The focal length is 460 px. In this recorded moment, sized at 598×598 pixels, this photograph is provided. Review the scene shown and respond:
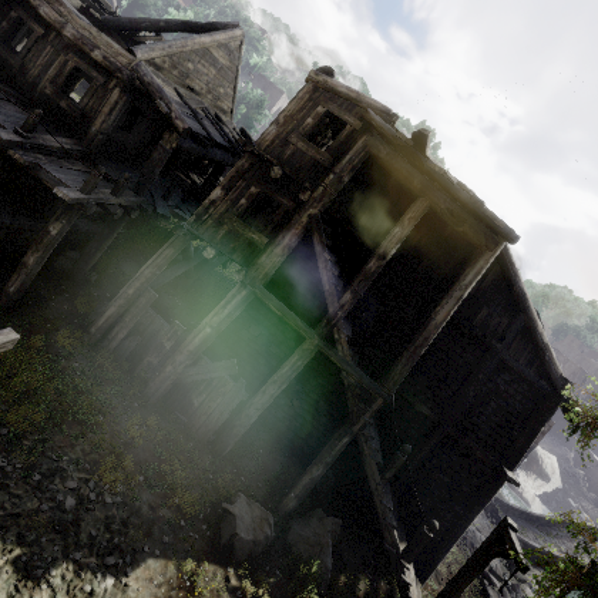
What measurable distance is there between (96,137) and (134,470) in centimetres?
925

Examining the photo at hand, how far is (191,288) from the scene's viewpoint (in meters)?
18.4

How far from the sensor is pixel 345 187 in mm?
13758

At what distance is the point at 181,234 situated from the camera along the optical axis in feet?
40.4

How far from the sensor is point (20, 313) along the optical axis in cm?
1260

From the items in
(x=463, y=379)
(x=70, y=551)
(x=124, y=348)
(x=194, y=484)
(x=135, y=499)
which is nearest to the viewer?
(x=70, y=551)

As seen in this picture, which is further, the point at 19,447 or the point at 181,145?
the point at 181,145

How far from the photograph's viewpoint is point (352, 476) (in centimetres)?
1518

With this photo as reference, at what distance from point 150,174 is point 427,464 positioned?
40.7 ft

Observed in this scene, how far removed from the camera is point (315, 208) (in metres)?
12.0

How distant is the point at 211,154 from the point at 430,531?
1369cm

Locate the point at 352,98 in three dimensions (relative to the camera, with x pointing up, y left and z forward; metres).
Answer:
(5.43, -1.44, 11.65)

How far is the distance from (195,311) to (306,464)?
6656mm

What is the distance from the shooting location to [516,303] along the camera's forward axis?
45.6 ft

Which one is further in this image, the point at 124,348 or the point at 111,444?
the point at 124,348

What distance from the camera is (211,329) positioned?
12688mm

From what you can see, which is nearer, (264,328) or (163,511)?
(163,511)

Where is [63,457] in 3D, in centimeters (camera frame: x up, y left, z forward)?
(-321, 485, 1061)

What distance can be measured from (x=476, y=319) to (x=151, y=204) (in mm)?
10910

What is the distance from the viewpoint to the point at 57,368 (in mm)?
12104

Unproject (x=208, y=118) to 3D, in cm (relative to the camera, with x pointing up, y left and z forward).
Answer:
(702, 344, 1729)

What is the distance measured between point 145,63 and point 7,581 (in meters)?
13.1

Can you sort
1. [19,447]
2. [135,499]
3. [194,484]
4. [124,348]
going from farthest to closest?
1. [124,348]
2. [194,484]
3. [135,499]
4. [19,447]
